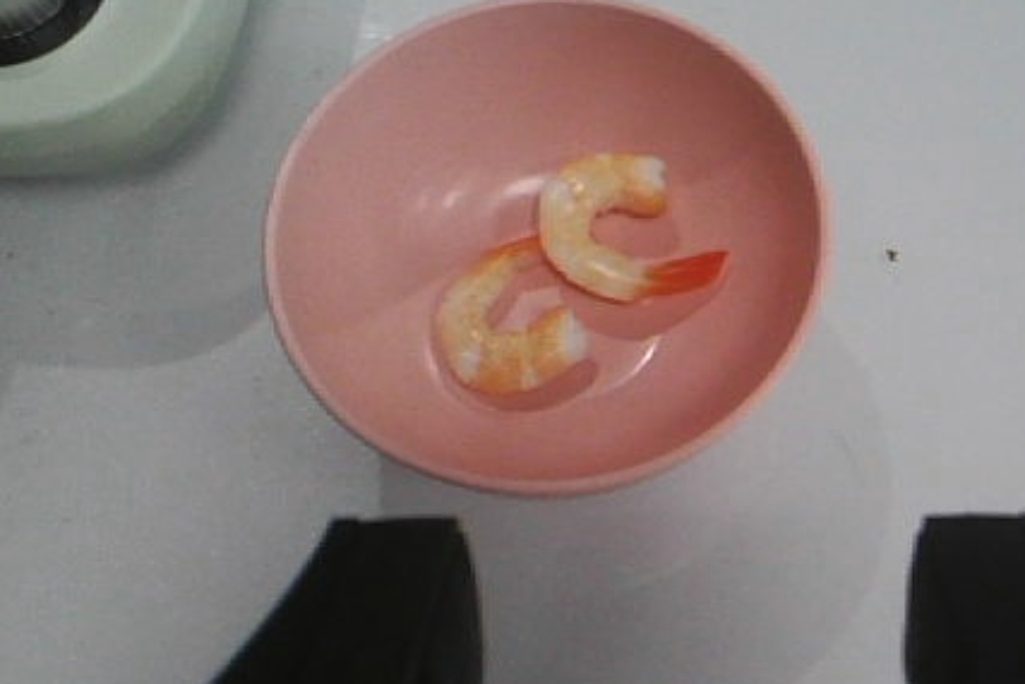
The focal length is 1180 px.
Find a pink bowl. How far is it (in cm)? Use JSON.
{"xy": [418, 164], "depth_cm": 31.7}
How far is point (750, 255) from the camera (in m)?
0.315
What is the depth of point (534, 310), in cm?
32.3
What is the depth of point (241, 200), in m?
0.352
